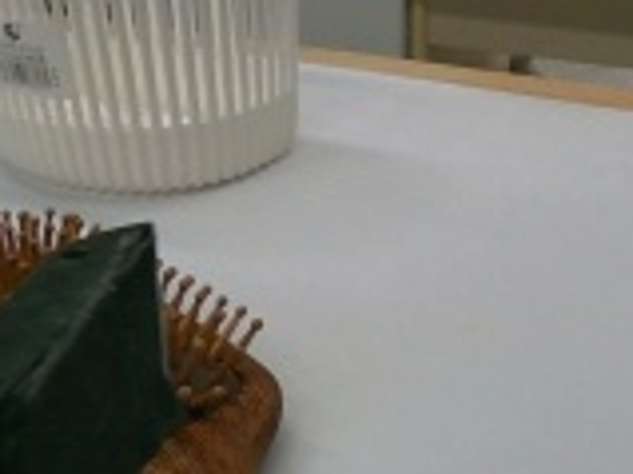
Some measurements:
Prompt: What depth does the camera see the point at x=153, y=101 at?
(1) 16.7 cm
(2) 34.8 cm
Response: 2

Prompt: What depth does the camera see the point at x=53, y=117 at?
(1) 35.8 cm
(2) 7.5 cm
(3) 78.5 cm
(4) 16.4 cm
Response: 1

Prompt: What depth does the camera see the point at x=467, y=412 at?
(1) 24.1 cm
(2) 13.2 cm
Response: 1

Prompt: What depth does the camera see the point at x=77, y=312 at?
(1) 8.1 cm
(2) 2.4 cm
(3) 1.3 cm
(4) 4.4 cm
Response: 1

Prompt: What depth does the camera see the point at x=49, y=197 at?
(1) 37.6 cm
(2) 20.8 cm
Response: 1

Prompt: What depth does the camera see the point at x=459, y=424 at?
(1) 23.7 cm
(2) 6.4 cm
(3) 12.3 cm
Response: 1

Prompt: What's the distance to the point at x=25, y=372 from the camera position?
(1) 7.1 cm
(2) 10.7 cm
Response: 1

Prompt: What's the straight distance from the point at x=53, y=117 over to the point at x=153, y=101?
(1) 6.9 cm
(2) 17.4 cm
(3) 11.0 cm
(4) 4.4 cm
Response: 4

